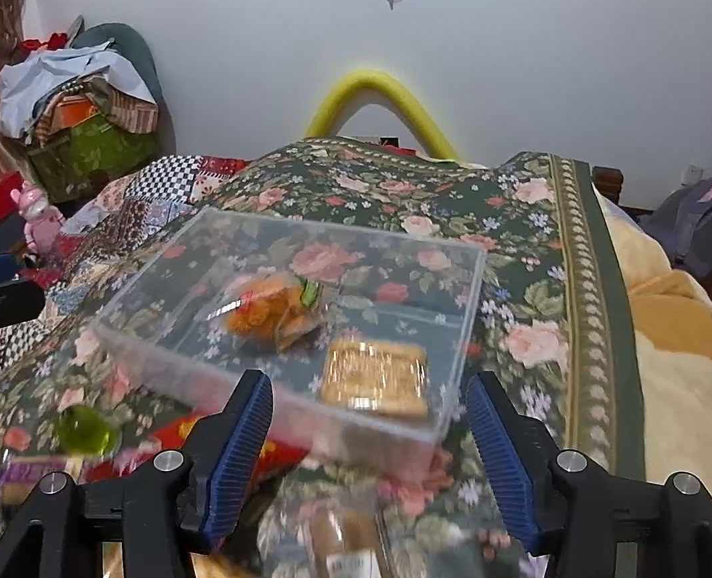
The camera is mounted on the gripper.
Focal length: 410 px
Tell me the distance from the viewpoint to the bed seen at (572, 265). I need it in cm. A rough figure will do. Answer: 37 cm
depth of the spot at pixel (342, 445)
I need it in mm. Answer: 225 mm
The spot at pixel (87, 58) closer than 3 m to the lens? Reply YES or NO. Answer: YES
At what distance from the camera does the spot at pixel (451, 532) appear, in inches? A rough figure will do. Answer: 8 in
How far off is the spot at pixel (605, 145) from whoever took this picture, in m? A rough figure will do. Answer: 1.21 m
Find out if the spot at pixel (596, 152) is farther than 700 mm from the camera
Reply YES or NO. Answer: YES
